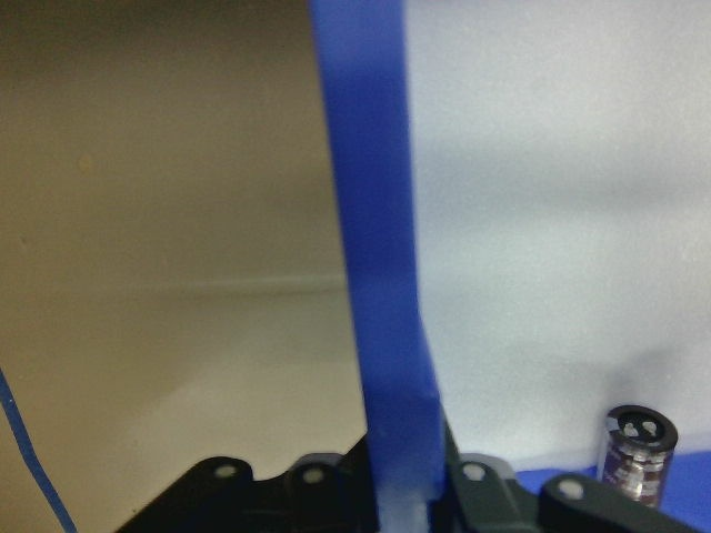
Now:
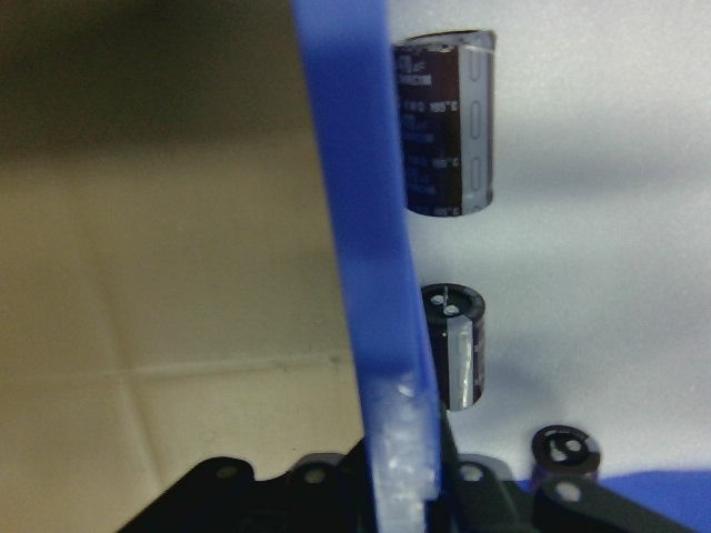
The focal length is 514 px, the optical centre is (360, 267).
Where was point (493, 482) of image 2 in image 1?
on the gripper
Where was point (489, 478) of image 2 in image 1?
on the gripper
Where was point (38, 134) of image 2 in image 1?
out of view
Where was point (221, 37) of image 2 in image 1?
out of view
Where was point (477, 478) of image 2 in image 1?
on the gripper
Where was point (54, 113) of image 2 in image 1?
out of view
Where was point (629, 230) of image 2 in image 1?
out of view
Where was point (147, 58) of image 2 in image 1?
out of view
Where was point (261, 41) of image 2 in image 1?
out of view
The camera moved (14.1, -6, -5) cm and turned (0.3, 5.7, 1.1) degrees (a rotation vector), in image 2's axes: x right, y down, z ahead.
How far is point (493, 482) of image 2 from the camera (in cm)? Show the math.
Match in image 1: it moves with the camera, so can't triangulate
Estimated depth ≈ 11.2 cm
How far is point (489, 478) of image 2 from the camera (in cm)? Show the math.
Match in image 1: it moves with the camera, so can't triangulate
Estimated depth ≈ 11.5 cm
